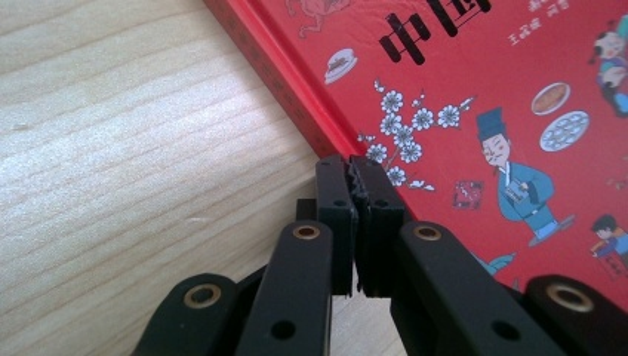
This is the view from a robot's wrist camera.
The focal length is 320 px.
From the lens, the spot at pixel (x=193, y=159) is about 9 cm away.
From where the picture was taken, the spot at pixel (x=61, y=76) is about 8 cm away.
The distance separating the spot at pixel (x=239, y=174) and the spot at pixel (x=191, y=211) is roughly 2 cm.
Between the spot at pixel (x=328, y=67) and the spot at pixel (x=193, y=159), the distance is 5 cm.
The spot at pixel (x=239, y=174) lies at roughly 10 cm from the camera.
